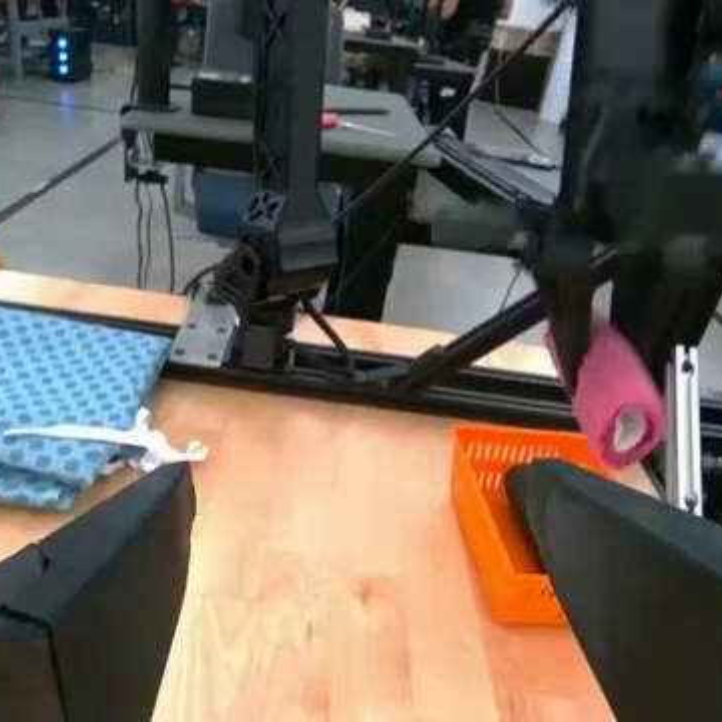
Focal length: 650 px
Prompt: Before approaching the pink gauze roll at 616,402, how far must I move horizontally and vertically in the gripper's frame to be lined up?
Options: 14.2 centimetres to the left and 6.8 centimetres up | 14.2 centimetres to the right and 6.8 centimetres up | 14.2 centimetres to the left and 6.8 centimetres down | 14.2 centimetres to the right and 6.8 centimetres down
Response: 14.2 centimetres to the right and 6.8 centimetres down

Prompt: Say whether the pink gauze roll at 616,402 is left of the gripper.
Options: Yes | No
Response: No

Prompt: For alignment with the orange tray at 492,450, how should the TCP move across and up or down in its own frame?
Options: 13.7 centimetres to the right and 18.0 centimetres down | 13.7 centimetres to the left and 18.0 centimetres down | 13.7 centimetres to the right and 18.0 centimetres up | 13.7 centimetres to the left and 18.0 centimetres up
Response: 13.7 centimetres to the right and 18.0 centimetres down

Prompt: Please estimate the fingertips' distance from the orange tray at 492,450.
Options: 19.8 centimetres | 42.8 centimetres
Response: 42.8 centimetres

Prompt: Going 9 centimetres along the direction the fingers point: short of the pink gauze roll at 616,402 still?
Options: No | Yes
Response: Yes

